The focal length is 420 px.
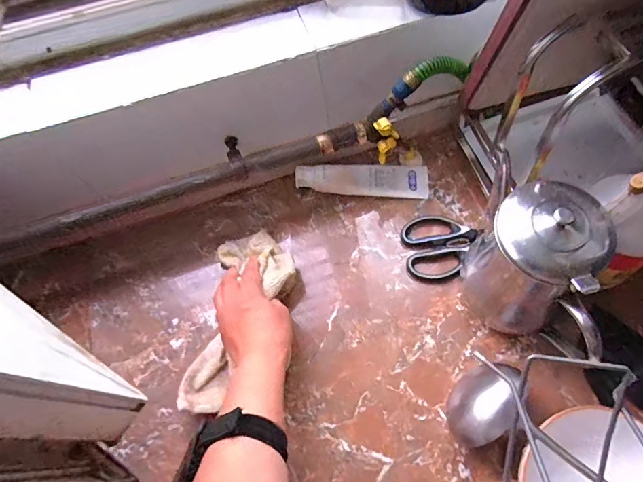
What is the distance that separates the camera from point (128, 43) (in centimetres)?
49.4

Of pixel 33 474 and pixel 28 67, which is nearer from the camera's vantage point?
pixel 33 474

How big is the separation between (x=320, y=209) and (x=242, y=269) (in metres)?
0.13

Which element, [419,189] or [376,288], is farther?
[419,189]

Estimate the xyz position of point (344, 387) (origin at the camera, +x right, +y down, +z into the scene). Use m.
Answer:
(0.027, 0.162, 0.459)

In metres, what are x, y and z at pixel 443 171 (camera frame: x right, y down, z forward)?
(0.172, -0.097, 0.565)

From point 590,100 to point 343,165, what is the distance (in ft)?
1.23

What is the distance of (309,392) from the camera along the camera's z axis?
0.46 meters

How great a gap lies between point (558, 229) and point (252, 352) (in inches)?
11.66

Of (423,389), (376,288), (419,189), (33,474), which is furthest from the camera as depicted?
(419,189)

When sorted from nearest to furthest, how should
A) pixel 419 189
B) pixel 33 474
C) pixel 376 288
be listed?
pixel 33 474 → pixel 376 288 → pixel 419 189

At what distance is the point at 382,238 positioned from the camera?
0.53 m

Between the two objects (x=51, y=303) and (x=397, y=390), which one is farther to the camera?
(x=51, y=303)

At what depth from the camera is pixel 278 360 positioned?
1.306 feet

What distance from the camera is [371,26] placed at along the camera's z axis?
459 millimetres

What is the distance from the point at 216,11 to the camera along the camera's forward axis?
1.598 feet

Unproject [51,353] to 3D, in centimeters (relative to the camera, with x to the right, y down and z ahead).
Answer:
(-13.6, 5.8, 22.9)

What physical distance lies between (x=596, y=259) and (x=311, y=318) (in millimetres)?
305

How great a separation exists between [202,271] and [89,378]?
0.33 m

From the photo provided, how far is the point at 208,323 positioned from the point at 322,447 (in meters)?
0.20

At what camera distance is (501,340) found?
1.497 feet

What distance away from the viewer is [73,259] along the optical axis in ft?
1.90

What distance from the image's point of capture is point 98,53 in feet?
1.62
